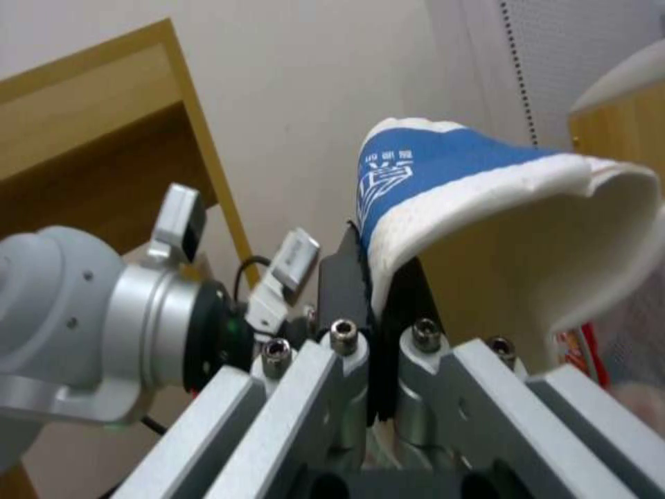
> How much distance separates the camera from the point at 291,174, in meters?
1.321 meters, roughly.
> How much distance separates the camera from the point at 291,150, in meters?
1.315 meters, roughly.
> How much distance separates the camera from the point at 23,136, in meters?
0.482 meters, roughly.
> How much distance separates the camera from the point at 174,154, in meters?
0.770 meters, roughly.
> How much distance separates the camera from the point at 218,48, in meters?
1.211 meters, roughly.
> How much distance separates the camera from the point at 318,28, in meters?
1.301 meters, roughly.
